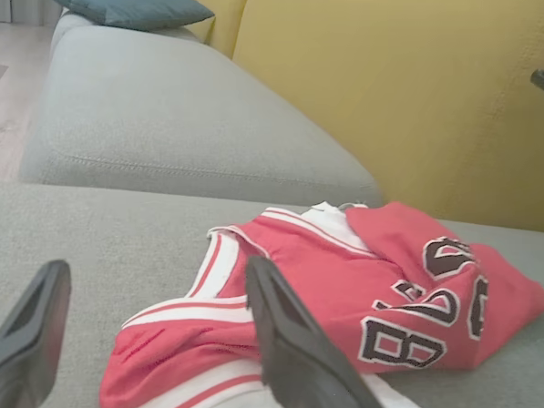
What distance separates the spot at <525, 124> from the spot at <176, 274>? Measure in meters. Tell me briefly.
~0.586 m
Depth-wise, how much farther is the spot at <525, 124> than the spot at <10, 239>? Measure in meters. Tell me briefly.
Around 0.413 m, I think.
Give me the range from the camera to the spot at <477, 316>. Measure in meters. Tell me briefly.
It's 0.291 m away.
